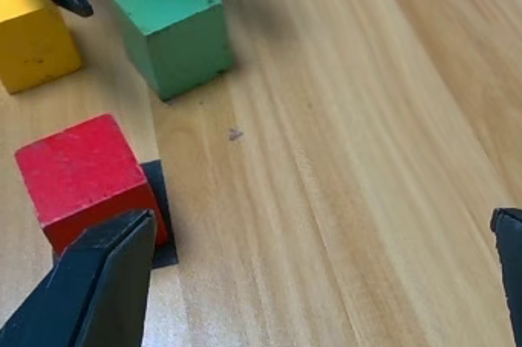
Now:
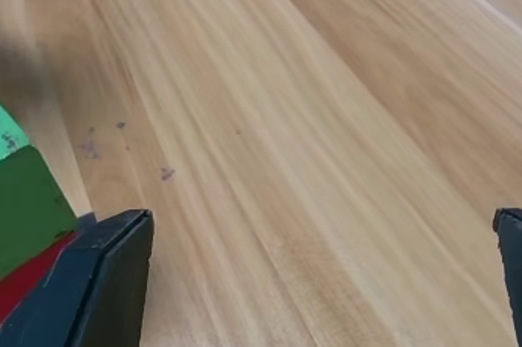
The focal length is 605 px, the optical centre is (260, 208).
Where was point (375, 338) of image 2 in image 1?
[408, 330]
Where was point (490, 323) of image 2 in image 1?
hidden
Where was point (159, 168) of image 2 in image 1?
[228, 128]
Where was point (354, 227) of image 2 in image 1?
[407, 219]
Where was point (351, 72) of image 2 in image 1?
[431, 63]
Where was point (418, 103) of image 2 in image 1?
[492, 106]
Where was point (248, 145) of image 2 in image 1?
[317, 121]
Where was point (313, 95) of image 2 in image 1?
[389, 80]
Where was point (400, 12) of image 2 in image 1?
[491, 9]
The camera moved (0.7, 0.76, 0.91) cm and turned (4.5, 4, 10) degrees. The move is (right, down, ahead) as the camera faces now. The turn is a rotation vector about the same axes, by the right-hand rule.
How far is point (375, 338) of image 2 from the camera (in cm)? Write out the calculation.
Same point in image 1: (408, 330)
Lens distortion: small
Without the rotation = (408, 330) rotated by (-4.5, -4, -10) degrees = (389, 354)
Disparity in y = 354 - 338 = 16 px
Pixels from centre = 354 - 208 = 146 px
Depth = (focal length * move down - pixels from centre * move ahead) / disparity = (605 * 0.76 - 146 * 0.91) / 16 = (459.8 - 132.86) / 16 = 326.94 / 16 = 20.4 cm
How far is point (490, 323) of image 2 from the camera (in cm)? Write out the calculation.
Same point in image 1: hidden, so can't triangulate
Estimated depth ≈ 20.6 cm
